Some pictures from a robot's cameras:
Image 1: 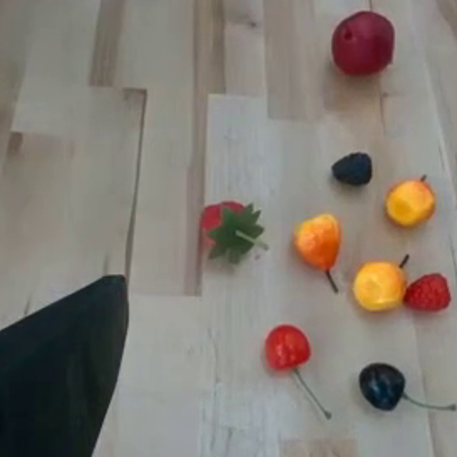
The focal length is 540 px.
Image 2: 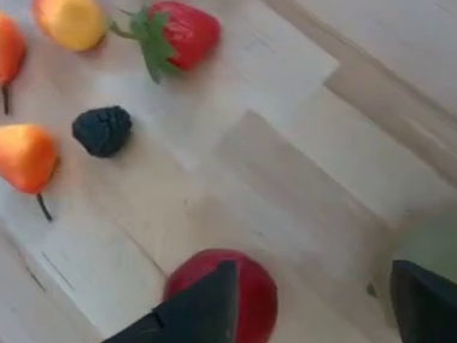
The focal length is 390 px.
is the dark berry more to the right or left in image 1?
right
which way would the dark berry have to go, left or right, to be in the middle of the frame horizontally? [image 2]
right
